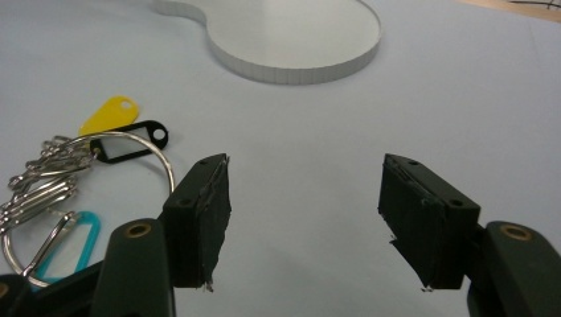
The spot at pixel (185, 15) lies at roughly 0.308 m from the camera.
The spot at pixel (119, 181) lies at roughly 0.179 m from the camera.
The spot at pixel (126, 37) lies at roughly 0.284 m from the camera.
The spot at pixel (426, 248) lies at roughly 0.075 m from the camera.
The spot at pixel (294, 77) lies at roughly 0.234 m from the camera.
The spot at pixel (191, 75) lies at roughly 0.246 m from the camera.
